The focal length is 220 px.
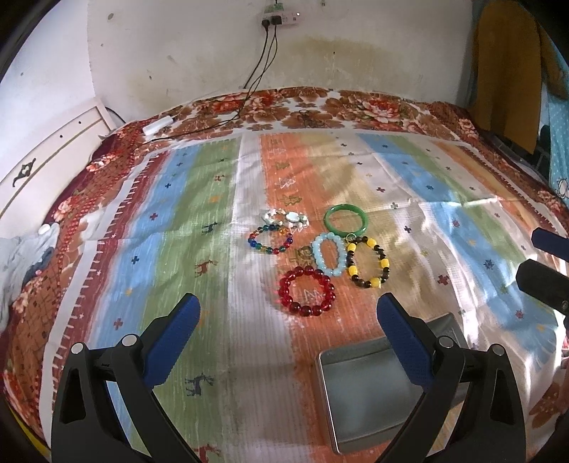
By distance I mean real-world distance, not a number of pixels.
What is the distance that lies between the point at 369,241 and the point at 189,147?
58.8cm

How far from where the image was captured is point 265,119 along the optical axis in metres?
0.72

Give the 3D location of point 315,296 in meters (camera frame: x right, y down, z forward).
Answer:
(0.033, 0.074, 0.259)

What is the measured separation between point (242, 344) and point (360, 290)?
0.16 metres

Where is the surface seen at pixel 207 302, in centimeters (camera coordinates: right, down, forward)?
(-10.0, 8.3, 24.8)

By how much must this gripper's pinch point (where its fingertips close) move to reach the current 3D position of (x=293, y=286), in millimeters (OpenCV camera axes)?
(7, 29, 139)

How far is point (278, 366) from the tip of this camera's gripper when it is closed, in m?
0.12

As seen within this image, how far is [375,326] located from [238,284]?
17.6cm

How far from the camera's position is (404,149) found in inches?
22.82

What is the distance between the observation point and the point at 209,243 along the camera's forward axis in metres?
0.32

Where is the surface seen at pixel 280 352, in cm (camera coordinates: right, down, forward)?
(-0.8, 12.3, 20.7)

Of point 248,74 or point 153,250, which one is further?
point 248,74

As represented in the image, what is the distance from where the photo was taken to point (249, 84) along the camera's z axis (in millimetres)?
809

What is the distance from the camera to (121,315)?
0.730 feet

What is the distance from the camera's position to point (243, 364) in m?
0.19

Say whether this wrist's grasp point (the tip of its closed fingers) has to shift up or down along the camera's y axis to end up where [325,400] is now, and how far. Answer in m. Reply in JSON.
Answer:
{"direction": "down", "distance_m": 0.082}

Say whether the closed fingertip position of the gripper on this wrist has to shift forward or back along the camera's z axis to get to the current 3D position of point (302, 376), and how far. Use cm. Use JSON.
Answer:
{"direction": "forward", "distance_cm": 5.8}

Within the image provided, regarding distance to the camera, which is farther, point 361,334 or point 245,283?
point 245,283

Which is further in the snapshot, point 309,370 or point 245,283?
point 245,283

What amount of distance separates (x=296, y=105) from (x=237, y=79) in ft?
1.02

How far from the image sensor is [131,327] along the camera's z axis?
0.694ft

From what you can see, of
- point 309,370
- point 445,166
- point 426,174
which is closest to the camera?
point 309,370

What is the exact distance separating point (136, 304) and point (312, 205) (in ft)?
1.07

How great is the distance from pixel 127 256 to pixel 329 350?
0.34 meters

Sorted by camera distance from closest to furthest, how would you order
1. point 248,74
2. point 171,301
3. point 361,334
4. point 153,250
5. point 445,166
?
point 361,334
point 171,301
point 153,250
point 445,166
point 248,74

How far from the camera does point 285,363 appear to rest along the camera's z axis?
19.9 cm

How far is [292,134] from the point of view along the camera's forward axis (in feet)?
2.03
